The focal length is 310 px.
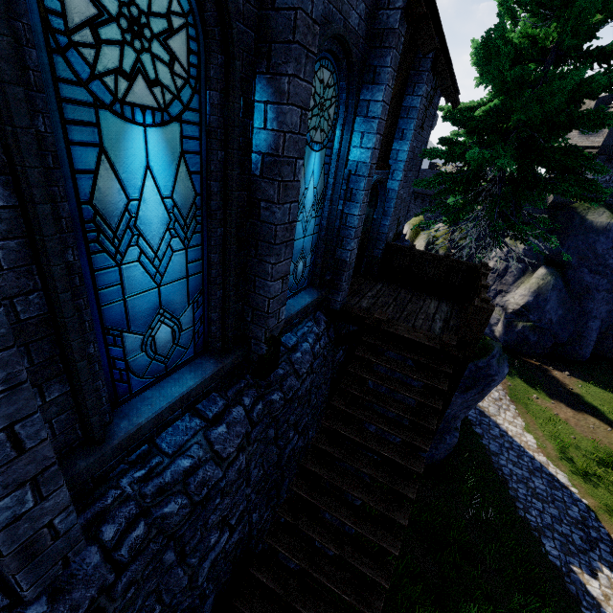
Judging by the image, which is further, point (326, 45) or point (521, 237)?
point (521, 237)

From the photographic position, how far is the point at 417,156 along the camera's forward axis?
1125cm

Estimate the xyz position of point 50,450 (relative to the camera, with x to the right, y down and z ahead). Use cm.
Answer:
(-170, 96, 204)

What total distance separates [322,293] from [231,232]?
133 inches

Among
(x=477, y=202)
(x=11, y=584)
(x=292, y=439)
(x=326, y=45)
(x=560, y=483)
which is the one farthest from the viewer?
(x=560, y=483)

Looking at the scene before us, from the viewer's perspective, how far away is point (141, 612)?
129 inches

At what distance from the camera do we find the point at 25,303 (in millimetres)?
2012

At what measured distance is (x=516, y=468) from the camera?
536 inches

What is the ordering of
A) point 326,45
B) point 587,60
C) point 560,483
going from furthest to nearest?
point 560,483, point 587,60, point 326,45

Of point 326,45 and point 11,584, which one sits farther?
point 326,45

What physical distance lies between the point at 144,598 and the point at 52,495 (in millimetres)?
2088

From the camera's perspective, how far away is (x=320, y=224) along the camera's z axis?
588 centimetres

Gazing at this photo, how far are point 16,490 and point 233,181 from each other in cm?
295

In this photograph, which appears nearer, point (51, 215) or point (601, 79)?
point (51, 215)

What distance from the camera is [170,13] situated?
229 cm

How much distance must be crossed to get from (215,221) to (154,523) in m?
3.26

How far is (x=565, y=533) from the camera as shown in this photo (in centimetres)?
1139

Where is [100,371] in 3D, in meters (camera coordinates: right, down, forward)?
(-1.78, 0.56, 2.65)

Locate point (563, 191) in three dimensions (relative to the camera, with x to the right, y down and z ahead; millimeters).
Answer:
(6690, -3002, 7973)

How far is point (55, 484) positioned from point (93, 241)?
1751 mm

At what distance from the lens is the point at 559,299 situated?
22.0 m

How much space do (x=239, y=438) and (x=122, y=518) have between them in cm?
153

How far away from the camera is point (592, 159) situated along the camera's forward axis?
366 inches
